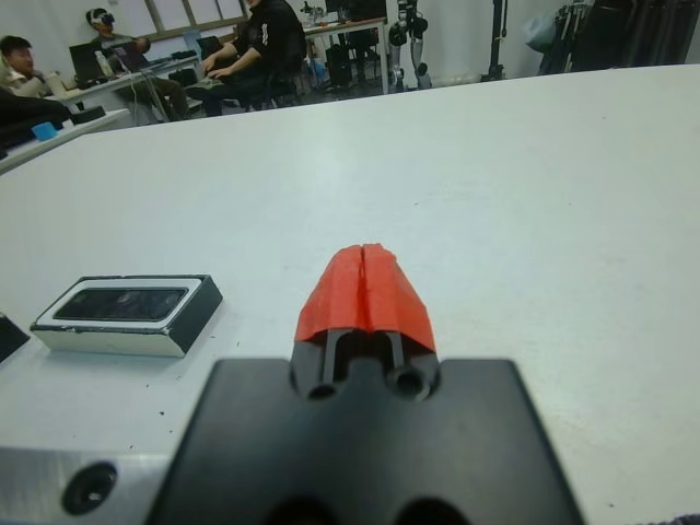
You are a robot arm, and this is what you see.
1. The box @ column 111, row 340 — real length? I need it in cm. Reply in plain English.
10.8 cm, roughly.
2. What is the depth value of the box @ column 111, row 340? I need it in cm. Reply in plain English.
Maybe 18.4 cm.
